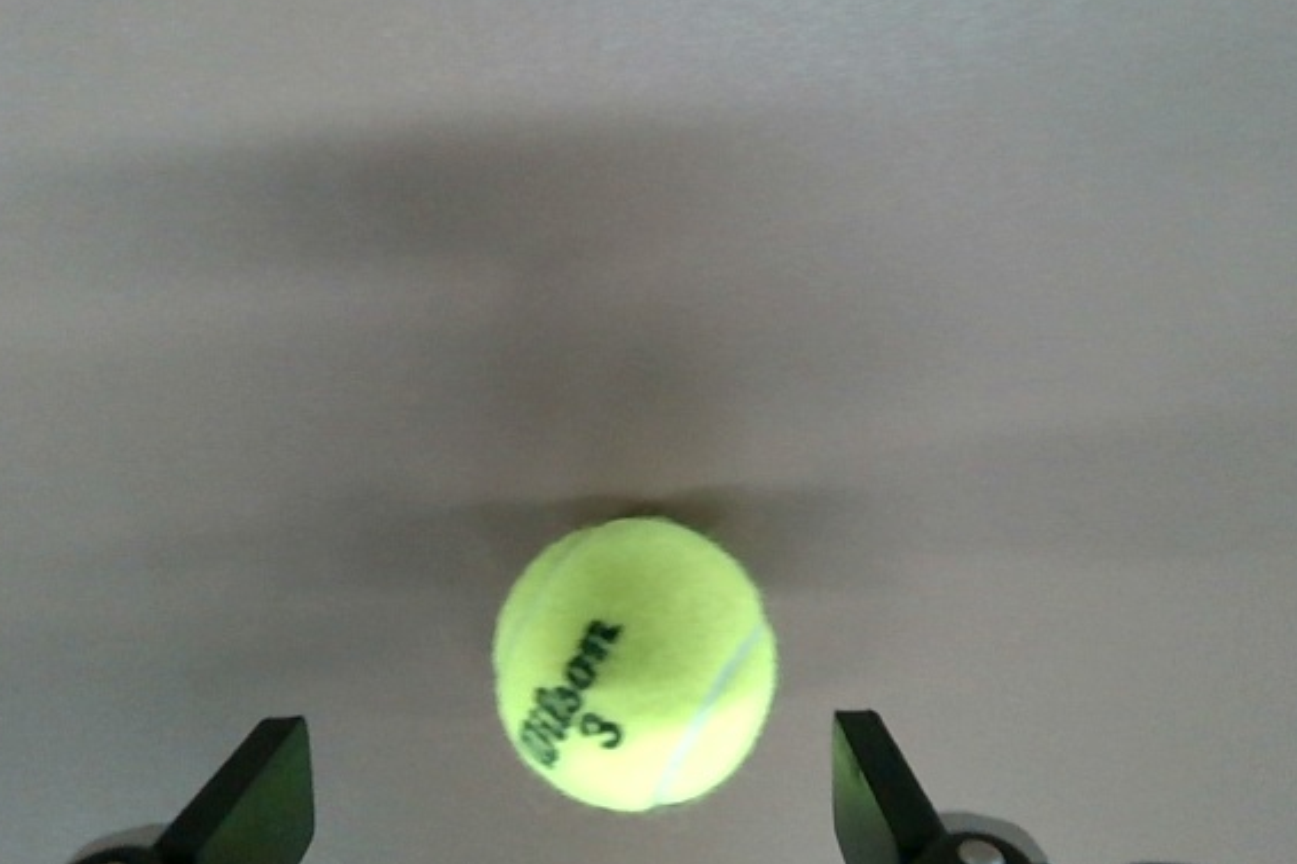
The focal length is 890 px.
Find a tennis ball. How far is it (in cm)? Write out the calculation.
Pixel: (633, 642)
Edges: (634, 519), (634, 810)
Apparent span = 810 - 519 = 291 px
True span: about 6.4 cm
Depth = focal length * true span / apparent span = 890 * 6.4 / 291 = 19.6 cm
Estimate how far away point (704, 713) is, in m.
0.188
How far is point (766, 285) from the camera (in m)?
0.211
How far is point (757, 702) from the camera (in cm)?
19.7
